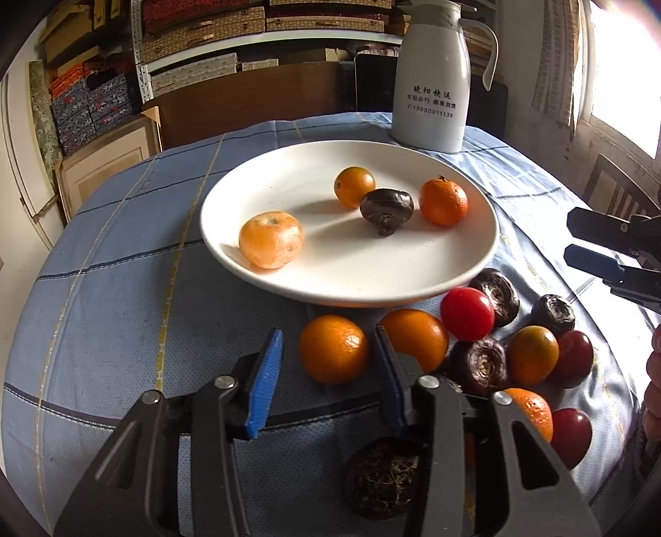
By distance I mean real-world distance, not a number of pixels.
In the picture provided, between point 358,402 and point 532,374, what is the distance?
0.10 meters

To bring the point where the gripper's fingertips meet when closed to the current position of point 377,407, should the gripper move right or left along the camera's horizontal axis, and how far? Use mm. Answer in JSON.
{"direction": "right", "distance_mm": 27}

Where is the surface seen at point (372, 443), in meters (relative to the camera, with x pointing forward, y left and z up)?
(0.096, -0.021, -0.078)

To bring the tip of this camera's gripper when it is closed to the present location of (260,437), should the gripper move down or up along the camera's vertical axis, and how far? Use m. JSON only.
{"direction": "down", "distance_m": 0.052}

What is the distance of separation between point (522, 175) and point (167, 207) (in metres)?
0.56

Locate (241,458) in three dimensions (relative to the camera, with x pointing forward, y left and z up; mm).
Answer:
(99, 44, -96)

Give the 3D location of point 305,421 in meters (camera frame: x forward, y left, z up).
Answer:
(0.115, 0.011, -0.078)

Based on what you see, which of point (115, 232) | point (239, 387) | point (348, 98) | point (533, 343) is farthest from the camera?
point (348, 98)

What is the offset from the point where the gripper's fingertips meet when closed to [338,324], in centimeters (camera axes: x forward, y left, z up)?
(-1.2, -0.6, 1.0)

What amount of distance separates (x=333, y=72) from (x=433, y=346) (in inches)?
46.92

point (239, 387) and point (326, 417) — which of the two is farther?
point (326, 417)

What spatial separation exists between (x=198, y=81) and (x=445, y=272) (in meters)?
1.20

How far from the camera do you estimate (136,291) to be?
17.7 cm

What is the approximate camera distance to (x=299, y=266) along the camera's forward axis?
178 mm

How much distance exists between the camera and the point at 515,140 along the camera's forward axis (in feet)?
3.46

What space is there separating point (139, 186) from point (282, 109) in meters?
0.83

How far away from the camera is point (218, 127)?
896 mm

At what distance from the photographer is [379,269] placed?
0.582ft

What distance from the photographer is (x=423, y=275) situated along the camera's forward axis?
170 mm

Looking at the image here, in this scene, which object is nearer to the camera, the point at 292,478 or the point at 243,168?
the point at 292,478

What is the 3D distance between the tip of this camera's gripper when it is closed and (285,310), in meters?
0.04

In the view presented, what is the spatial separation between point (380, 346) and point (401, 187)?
0.706ft

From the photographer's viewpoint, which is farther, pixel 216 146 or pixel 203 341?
pixel 216 146

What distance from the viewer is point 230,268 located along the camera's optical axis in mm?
139

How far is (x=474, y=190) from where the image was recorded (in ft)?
0.70

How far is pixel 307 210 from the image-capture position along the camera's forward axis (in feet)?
0.76

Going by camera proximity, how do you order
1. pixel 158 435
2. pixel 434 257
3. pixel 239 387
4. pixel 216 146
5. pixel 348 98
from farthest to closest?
pixel 348 98 → pixel 216 146 → pixel 434 257 → pixel 239 387 → pixel 158 435
